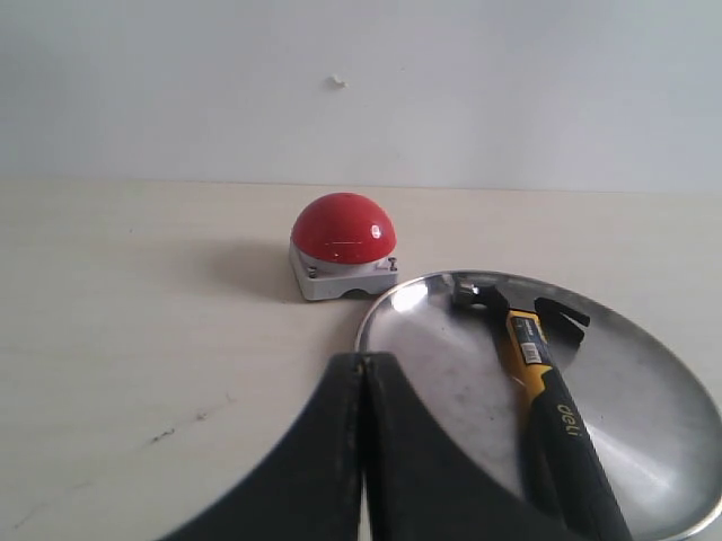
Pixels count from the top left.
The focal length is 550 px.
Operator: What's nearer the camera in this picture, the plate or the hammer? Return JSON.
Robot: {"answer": "hammer"}
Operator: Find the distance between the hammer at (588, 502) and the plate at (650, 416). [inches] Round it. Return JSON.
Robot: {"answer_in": 5}
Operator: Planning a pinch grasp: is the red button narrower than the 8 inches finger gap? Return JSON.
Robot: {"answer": true}
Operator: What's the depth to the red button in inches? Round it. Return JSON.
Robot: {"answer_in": 18}
